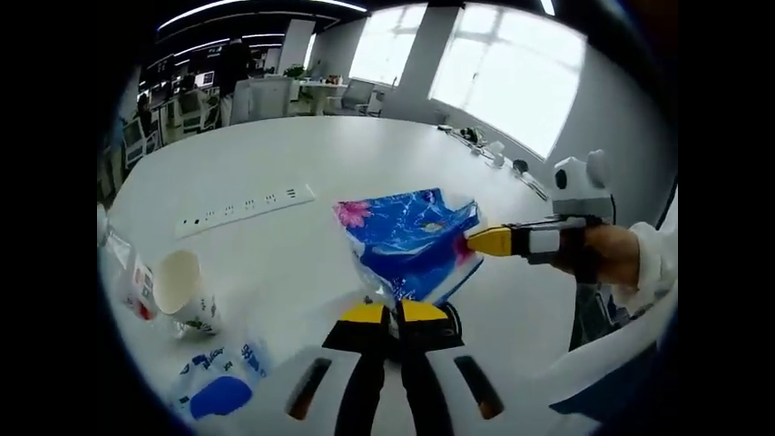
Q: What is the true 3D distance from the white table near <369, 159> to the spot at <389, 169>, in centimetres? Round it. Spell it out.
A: seven centimetres
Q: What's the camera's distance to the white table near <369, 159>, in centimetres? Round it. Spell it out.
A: fifty-one centimetres
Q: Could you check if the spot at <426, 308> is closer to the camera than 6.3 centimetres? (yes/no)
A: no
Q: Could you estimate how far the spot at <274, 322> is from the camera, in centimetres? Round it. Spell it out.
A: fifteen centimetres
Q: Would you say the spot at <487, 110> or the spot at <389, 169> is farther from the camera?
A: the spot at <487, 110>
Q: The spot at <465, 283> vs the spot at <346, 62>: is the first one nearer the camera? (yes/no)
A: yes
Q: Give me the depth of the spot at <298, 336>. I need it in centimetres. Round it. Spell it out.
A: sixteen centimetres
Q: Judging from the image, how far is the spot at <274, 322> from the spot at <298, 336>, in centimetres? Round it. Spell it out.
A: three centimetres
